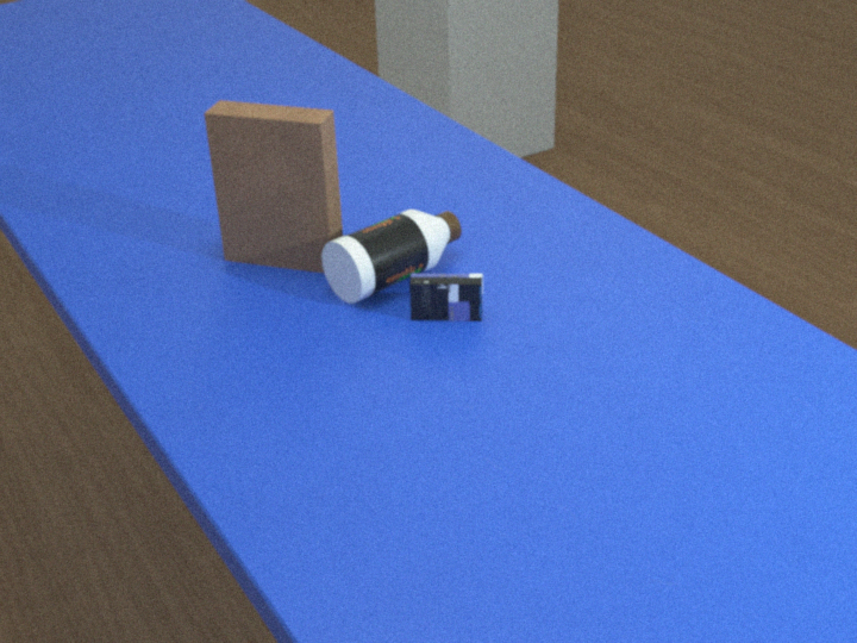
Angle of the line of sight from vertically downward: 58 deg
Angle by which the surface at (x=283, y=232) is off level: 90 deg
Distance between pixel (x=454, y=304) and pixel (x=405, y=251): 7.3 cm
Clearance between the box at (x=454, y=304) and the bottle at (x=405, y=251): 2.7 cm
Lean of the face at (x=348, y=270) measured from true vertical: 0 deg
